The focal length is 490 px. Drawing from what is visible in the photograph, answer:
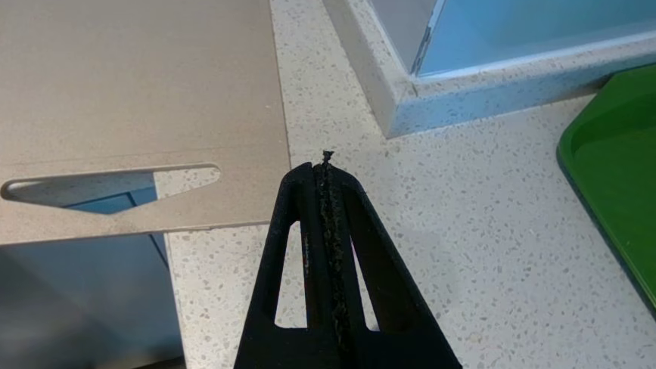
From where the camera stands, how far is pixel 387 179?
1.135 feet

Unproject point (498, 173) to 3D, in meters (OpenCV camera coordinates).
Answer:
(0.119, -0.007, 0.359)

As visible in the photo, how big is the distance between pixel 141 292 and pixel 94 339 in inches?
7.90

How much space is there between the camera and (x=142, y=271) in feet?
1.705

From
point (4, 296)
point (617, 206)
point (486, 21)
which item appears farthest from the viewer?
point (4, 296)

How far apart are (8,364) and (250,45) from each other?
652 mm

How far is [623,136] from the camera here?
38.7cm

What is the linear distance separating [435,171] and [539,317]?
0.114 metres

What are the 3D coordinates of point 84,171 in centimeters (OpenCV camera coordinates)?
(-17.0, -0.9, 32.1)

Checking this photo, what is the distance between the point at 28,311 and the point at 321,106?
43.6cm

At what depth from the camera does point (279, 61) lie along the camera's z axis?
0.389 m

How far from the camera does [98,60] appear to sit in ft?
1.212

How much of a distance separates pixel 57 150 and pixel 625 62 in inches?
16.30

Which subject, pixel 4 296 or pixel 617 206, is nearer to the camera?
pixel 617 206

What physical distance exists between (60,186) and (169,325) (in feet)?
1.637

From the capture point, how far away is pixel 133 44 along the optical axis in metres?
0.381

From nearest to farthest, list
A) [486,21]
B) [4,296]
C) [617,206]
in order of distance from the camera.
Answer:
[486,21]
[617,206]
[4,296]

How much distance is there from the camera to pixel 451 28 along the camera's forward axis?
304 millimetres

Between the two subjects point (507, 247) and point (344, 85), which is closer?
point (507, 247)

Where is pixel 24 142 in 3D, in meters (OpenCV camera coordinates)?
(-0.219, -0.031, 0.327)

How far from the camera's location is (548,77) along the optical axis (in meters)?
0.363

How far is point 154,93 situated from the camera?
35.9 cm

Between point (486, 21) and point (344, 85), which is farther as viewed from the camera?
point (344, 85)
